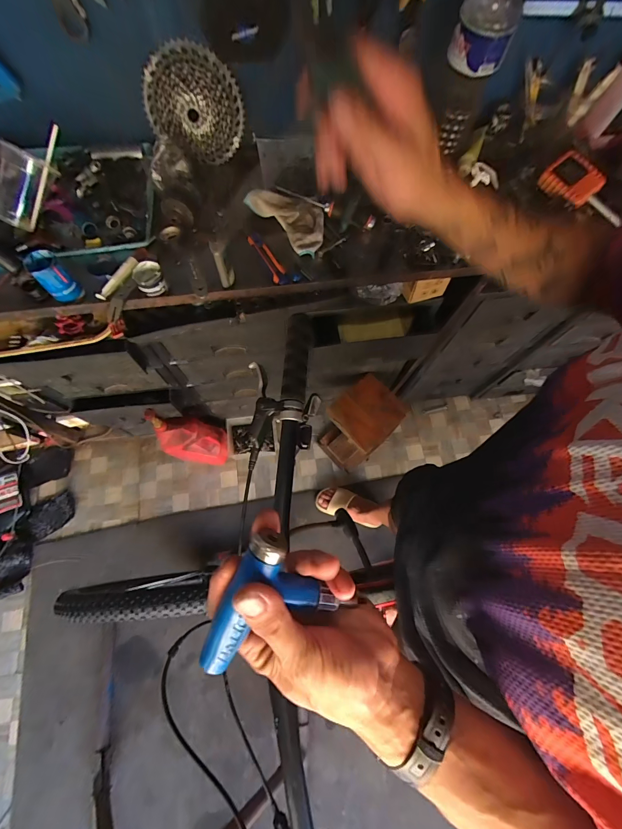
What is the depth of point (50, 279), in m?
0.59
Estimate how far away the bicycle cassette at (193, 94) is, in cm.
67.1
